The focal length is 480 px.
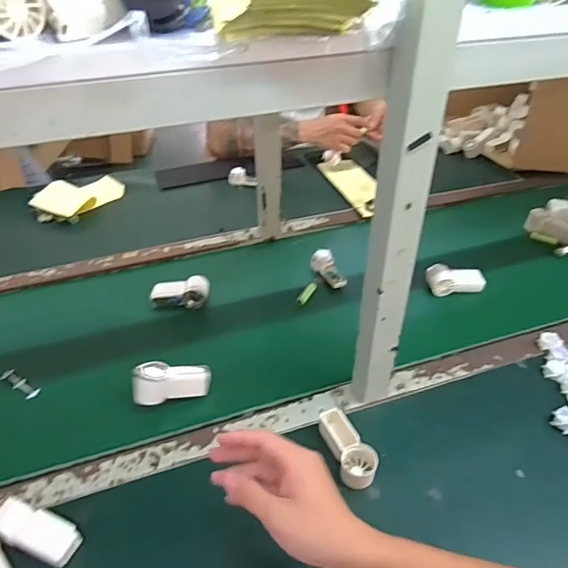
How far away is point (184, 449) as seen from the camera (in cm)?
59.0

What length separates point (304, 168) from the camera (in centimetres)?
121.6

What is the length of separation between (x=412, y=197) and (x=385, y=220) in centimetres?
3.3

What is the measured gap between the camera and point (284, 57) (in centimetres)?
36.3

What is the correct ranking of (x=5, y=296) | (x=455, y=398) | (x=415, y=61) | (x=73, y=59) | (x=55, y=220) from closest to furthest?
(x=73, y=59) < (x=415, y=61) < (x=455, y=398) < (x=5, y=296) < (x=55, y=220)

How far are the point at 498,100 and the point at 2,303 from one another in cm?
142.8

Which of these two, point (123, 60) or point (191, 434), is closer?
point (123, 60)

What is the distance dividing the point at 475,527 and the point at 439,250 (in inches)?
27.05

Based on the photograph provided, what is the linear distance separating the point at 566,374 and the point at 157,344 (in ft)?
2.036

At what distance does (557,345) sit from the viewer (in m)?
0.707

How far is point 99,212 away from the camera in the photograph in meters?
1.076

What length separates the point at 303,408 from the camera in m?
0.638

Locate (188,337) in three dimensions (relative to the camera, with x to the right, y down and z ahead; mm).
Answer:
(-164, 93, 826)

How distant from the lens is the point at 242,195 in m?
1.119

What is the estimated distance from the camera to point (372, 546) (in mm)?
376

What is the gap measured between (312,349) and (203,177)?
527 mm

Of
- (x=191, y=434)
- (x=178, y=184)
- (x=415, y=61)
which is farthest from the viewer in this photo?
(x=178, y=184)

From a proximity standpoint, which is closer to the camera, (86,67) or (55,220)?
(86,67)

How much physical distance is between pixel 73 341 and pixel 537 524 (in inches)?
26.85

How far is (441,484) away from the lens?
63.6 cm

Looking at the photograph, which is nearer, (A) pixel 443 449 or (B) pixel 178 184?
(A) pixel 443 449

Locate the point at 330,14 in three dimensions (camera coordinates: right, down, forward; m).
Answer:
(0.035, -0.199, 0.354)

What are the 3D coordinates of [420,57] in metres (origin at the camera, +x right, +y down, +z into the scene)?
(0.110, -0.182, 0.385)
